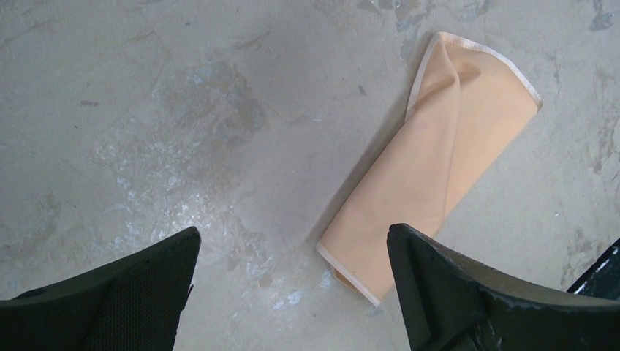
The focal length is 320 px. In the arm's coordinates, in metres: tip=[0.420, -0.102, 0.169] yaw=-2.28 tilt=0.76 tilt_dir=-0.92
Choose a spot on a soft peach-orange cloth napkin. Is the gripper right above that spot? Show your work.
Soft peach-orange cloth napkin: at (474, 100)
Spot straight below the gripper: (274, 189)
Gap right in the picture ≈ 0.186 m
Gap up in the picture ≈ 0.084 m
Picture right, in the arm's axes = (cos(yaw), sin(yaw)) = (cos(-2.28), sin(-2.28)) = (-0.651, -0.759)
Picture up, in the arm's axes = (-sin(yaw), cos(yaw)) = (0.759, -0.651)
Move = gap right * picture right + gap up * picture up = 0.186 * (-0.651, -0.759) + 0.084 * (0.759, -0.651) = (-0.057, -0.196) m
Goal = tip + move = (0.420, -0.102) + (-0.057, -0.196) = (0.363, -0.298) m
Length of the move = sqrt((-0.057)^2 + (-0.196)^2) = 0.204 m
Lined up (within 0.02 m)? 0.204 >= 0.02, so no
